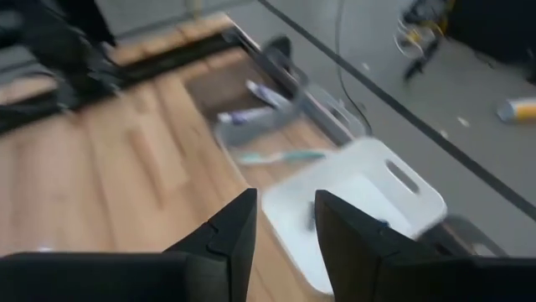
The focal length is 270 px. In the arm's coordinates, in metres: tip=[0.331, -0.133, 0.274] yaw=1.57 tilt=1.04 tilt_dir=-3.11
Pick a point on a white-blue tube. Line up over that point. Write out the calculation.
White-blue tube: at (268, 95)
Going straight down, the gripper lands: below the image
Gap right in the image: about -0.020 m
Gap up in the image: about 0.372 m
Image right, in the arm's axes = (cos(yaw), sin(yaw)) = (cos(1.57), sin(1.57)) = (0.001, 1.000)
Image up, in the arm's axes = (-sin(yaw), cos(yaw)) = (-1.000, 0.001)
Move = gap right * image right + gap up * image up = -0.020 * (0.001, 1.000) + 0.372 * (-1.000, 0.001) = (-0.372, -0.020) m
Goal = tip + move = (0.331, -0.133) + (-0.372, -0.020) = (-0.041, -0.153) m
Length of the move = sqrt((-0.372)^2 + (-0.020)^2) = 0.373 m
Lined up before the move (within 0.02 m)? 0.373 >= 0.02, so no
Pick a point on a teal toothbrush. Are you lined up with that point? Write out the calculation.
Teal toothbrush: at (276, 157)
Going straight down, the gripper lands: below the image
Gap right in the image: about -0.008 m
Gap up in the image: about 0.236 m
Image right, in the arm's axes = (cos(yaw), sin(yaw)) = (cos(1.57), sin(1.57)) = (0.001, 1.000)
Image up, in the arm's axes = (-sin(yaw), cos(yaw)) = (-1.000, 0.001)
Move = gap right * image right + gap up * image up = -0.008 * (0.001, 1.000) + 0.236 * (-1.000, 0.001) = (-0.236, -0.008) m
Goal = tip + move = (0.331, -0.133) + (-0.236, -0.008) = (0.095, -0.141) m
Length of the move = sqrt((-0.236)^2 + (-0.008)^2) = 0.236 m
Lined up (within 0.02 m)? 0.236 >= 0.02, so no
